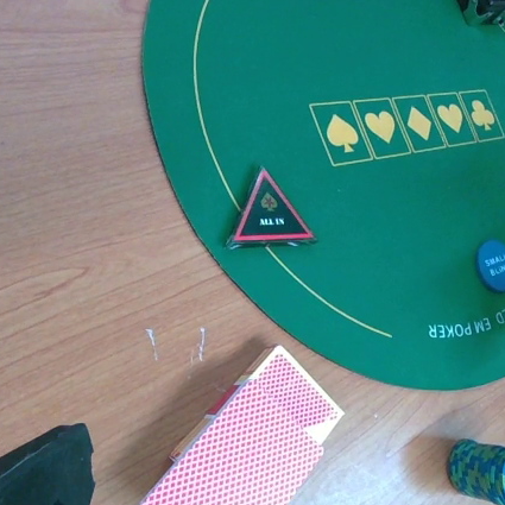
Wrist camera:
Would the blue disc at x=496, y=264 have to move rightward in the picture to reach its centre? No
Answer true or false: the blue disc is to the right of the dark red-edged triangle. True
